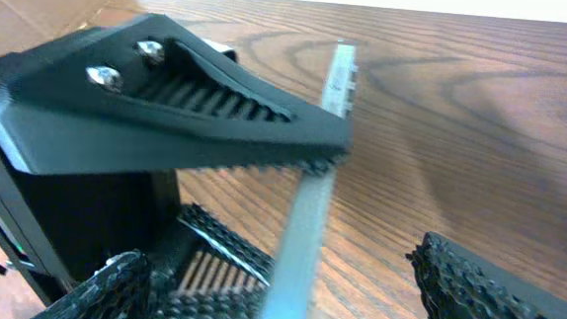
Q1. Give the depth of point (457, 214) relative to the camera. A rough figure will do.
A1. 27 centimeters

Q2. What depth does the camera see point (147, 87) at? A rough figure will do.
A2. 9 centimeters

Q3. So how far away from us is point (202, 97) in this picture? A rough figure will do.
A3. 9 centimeters

